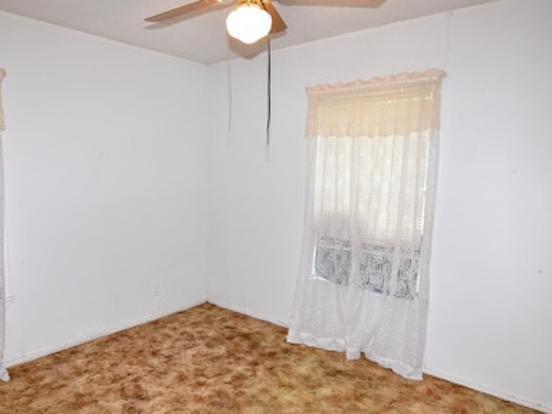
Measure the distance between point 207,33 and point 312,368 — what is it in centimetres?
273

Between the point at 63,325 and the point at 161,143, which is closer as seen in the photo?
the point at 63,325

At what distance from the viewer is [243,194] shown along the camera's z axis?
4.23m

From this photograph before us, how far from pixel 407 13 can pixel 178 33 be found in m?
1.69

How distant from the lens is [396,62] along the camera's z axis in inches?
129

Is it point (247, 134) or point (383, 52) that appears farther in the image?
point (247, 134)

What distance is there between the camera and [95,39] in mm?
3377

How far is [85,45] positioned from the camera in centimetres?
331

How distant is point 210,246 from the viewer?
455 cm

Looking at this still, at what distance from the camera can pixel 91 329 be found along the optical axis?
3.50 m

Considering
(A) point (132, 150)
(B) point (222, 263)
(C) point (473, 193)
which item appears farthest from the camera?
(B) point (222, 263)

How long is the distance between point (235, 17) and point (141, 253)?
261 cm

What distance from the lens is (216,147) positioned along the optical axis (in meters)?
4.43

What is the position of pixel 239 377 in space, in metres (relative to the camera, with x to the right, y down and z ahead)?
(-0.28, 1.24, 3.04)

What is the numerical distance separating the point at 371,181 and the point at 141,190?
2.05 m

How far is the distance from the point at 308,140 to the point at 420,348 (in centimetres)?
183

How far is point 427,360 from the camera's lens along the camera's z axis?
325 cm

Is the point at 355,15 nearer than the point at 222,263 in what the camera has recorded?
Yes

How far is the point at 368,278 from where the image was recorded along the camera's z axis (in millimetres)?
3377

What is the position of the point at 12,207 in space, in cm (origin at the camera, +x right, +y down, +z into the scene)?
(-194, 0, 293)

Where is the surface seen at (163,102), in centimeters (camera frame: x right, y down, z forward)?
(-109, -99, 398)

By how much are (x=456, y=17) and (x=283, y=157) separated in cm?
167

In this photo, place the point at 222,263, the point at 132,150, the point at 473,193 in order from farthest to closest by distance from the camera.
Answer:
1. the point at 222,263
2. the point at 132,150
3. the point at 473,193
